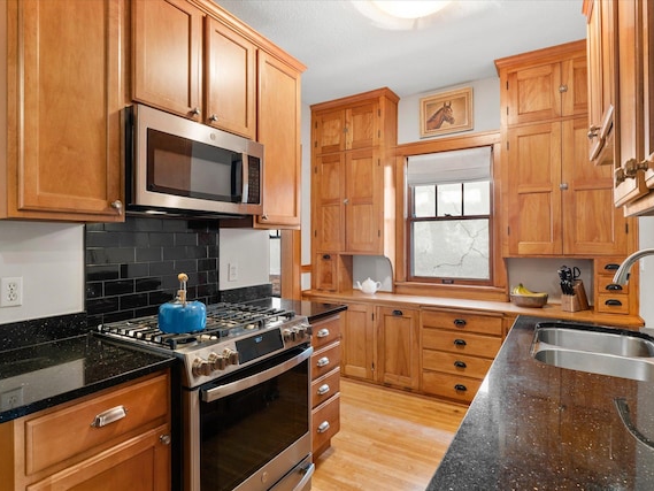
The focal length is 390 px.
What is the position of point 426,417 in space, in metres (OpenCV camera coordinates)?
(0.76, 1.32, 3.00)

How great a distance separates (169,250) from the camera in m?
2.15

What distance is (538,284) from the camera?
3380mm

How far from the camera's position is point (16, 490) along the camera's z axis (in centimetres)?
102

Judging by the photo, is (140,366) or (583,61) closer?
(140,366)

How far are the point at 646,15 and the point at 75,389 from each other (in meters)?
1.66

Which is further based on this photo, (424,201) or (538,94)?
(424,201)

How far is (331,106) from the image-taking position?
4.07 m

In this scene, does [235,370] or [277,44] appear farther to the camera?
[277,44]

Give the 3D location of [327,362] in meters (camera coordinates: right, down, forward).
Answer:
(0.00, 0.73, 2.41)

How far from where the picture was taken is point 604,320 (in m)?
2.76

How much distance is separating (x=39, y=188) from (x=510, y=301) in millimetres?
3388

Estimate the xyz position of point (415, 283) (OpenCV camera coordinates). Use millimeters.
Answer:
(881, 379, 3906)

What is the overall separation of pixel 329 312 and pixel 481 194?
2146mm

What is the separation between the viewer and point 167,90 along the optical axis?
174 centimetres

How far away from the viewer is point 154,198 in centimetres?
160

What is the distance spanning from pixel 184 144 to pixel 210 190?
9.6 inches

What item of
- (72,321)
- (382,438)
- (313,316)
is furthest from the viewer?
(382,438)

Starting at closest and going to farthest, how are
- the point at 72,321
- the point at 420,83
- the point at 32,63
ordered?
1. the point at 32,63
2. the point at 72,321
3. the point at 420,83

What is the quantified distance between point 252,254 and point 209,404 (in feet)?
4.42

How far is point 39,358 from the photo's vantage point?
55.1 inches

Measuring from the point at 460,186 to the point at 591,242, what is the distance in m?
1.22

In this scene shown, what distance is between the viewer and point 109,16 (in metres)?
1.53
